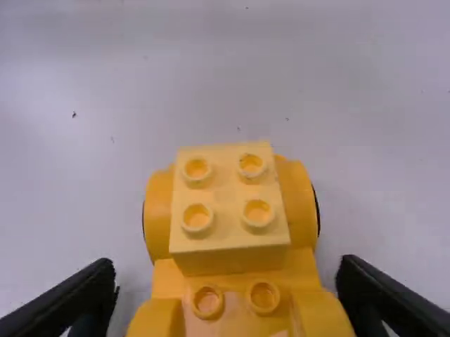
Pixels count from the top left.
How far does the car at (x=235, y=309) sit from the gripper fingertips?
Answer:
It measures 1.8 cm.
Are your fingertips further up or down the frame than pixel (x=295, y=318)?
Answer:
The fingertips are further up in the frame.
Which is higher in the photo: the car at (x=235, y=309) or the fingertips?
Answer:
The fingertips are higher in the photo.
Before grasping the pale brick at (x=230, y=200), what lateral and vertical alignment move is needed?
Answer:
Needs 0.1 cm to the right and 3.0 cm up to point at the pale brick at (x=230, y=200).
